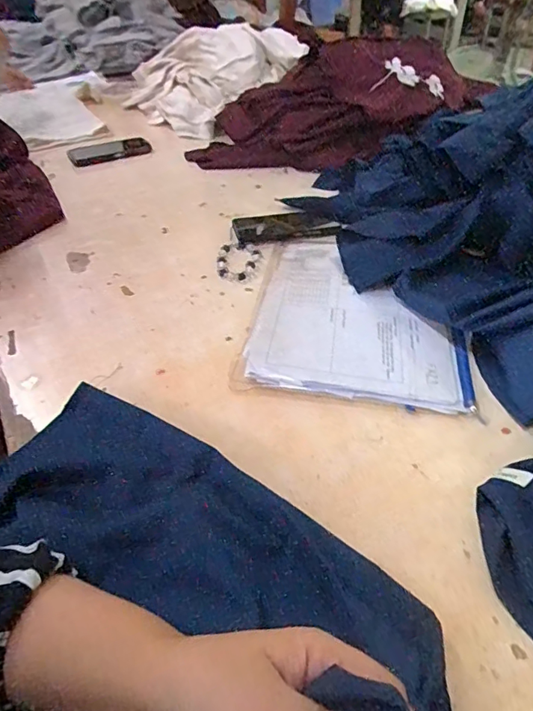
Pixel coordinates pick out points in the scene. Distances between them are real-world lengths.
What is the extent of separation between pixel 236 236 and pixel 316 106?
46.1cm

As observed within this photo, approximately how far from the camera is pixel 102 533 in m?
0.37

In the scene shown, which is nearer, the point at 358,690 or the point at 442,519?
the point at 358,690

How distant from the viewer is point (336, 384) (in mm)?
482

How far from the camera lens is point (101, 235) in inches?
30.62

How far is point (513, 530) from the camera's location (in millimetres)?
352

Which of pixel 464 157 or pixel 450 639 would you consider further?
pixel 464 157

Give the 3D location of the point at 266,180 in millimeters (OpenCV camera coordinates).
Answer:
(1, -335, 907)

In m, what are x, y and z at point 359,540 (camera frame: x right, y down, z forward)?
(0.074, 0.146, 0.374)

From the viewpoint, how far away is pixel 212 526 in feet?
1.22

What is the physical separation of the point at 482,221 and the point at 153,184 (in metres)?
0.62

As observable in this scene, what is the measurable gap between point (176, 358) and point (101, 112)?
3.548ft

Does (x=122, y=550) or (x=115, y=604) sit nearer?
(x=115, y=604)

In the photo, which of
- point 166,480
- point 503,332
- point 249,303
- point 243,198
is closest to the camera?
point 166,480

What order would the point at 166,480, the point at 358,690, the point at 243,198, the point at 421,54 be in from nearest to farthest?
1. the point at 358,690
2. the point at 166,480
3. the point at 243,198
4. the point at 421,54

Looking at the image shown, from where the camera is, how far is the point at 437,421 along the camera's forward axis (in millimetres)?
451

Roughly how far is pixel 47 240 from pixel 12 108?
0.97 meters

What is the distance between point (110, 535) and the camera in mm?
370

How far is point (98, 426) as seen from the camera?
1.456 feet

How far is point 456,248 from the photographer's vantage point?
57.6 cm

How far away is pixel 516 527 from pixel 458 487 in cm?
5.9

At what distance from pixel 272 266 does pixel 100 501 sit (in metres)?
0.40

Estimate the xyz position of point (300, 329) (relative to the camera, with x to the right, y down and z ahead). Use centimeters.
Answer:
(3.9, -3.0, 54.1)
